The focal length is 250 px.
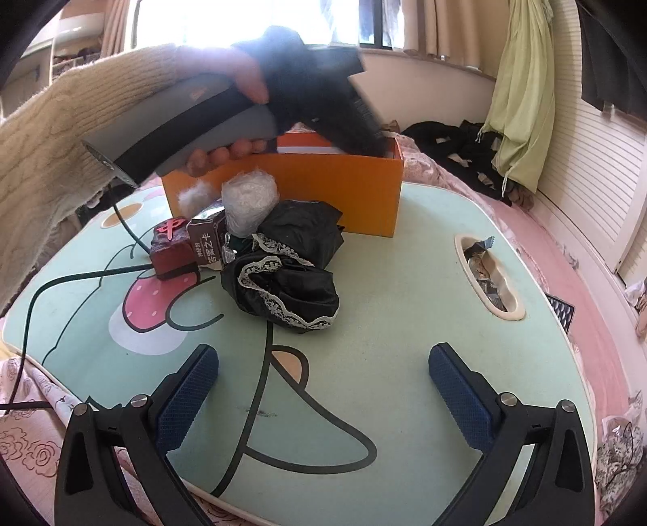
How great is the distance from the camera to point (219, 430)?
0.088 meters

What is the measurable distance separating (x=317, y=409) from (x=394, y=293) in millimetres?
88

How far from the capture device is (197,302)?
14.4 cm

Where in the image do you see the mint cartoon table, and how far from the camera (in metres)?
(404, 304), 0.151 metres

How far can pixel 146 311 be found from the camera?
0.440 ft

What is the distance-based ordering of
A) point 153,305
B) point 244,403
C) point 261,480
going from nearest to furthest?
point 261,480 < point 244,403 < point 153,305

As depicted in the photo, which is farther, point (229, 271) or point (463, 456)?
point (229, 271)

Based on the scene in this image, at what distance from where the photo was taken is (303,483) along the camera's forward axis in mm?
74

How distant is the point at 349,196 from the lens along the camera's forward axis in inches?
7.18

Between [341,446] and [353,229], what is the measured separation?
162 mm

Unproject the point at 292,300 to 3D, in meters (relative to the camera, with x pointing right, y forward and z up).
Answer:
(-0.018, 0.121, -0.013)

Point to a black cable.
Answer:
(81,276)

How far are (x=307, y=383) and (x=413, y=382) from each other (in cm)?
5.2

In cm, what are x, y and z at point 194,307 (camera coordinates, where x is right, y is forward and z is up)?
(-8.5, 14.2, -2.2)

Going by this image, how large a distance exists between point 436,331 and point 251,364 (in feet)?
0.343

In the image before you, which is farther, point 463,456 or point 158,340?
point 158,340

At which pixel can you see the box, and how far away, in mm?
(324,186), 179 mm

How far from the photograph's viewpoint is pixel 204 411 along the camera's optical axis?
0.094 meters

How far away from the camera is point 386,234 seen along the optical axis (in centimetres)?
20.4

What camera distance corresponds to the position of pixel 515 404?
53 mm
